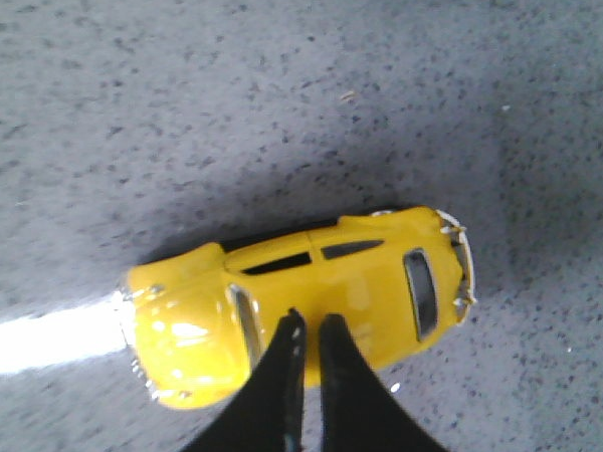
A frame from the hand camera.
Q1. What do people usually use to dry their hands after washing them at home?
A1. A towel

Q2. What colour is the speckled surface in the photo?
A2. The speckled surface is grey.

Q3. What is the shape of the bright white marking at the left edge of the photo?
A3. A straight band

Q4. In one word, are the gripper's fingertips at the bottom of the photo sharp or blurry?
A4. Blurry

Q5. Would you say the spot @ (370, 279) sits under 28 cm away from the camera? Return a boolean.
A5. True

